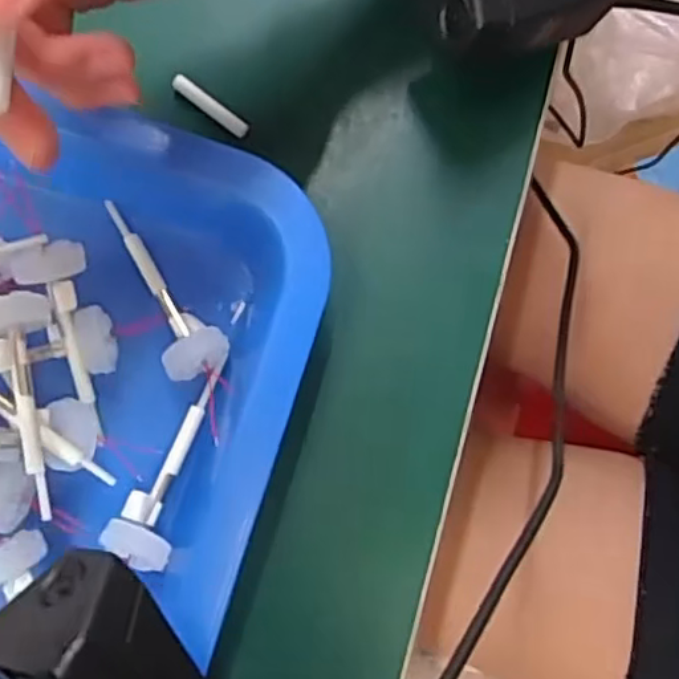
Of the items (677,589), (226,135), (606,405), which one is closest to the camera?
(226,135)

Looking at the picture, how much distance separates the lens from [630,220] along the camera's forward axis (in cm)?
45.2

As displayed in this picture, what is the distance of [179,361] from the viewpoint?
0.24 metres

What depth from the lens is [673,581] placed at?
0.43 meters

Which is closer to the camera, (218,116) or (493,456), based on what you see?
(218,116)

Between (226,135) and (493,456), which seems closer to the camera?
(226,135)

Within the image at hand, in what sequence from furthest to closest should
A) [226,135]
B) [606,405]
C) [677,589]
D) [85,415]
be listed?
[606,405] > [677,589] > [226,135] > [85,415]

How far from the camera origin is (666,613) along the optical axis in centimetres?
42.4

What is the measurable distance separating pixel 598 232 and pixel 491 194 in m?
0.21

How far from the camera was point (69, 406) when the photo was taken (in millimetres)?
242

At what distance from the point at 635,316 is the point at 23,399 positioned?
1.136ft

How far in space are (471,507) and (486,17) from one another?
12.71 inches

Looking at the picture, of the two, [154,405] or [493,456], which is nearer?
[154,405]

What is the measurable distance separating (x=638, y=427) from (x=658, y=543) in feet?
0.24

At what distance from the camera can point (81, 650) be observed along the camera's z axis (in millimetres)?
160

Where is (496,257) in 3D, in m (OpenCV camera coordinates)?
(0.054, -0.028, 0.269)

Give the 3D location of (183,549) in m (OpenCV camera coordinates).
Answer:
(-0.048, 0.064, 0.244)

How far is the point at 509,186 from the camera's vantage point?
0.27 m

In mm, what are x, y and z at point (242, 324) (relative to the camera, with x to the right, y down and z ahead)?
(-33, -5, 262)

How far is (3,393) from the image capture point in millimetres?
228

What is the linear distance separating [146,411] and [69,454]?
2.9 centimetres

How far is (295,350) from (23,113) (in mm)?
108

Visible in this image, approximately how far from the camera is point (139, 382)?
252 mm
